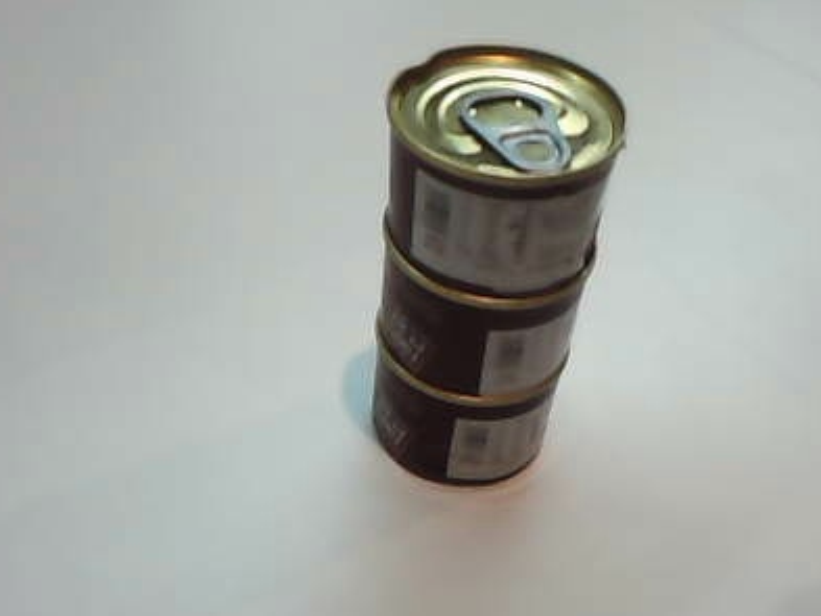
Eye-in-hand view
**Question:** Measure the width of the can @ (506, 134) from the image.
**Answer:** The can @ (506, 134): about 5 centimeters.

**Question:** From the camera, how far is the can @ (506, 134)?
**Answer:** Depth: 21 centimeters.

